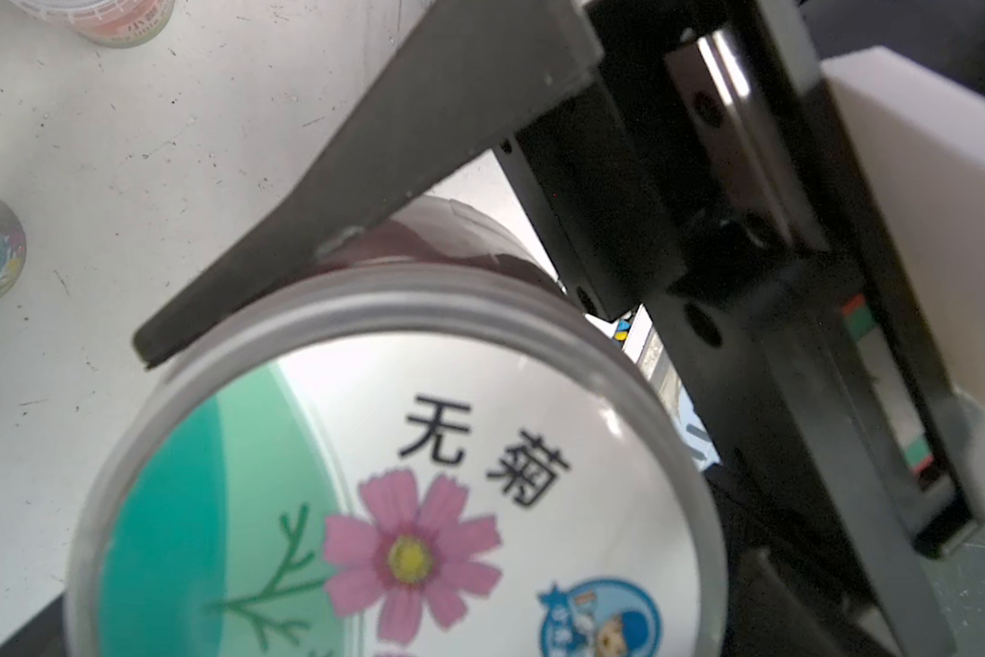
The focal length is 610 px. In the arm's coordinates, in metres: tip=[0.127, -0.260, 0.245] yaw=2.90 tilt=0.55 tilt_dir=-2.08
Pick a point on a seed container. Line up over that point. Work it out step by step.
Seed container: at (391, 556)
Spot straight below the gripper: (447, 591)
Offset right in the picture ≈ -0.010 m
Offset up in the picture ≈ 0.013 m
Picture right, in the arm's axes = (cos(yaw), sin(yaw)) = (cos(2.90), sin(2.90)) = (-0.971, 0.239)
Picture up, in the arm's axes = (-sin(yaw), cos(yaw)) = (-0.239, -0.971)
Move = offset right × picture right + offset up × picture up = -0.010 × (-0.971, 0.239) + 0.013 × (-0.239, -0.971) = (0.007, -0.015) m
Target = tip + move = (0.127, -0.260) + (0.007, -0.015) = (0.134, -0.275) m
Distance to move = √(0.007² + (-0.015)²) = 0.017 m
Lined up before the move (within 0.02 m)? 0.017 < 0.02, so yes
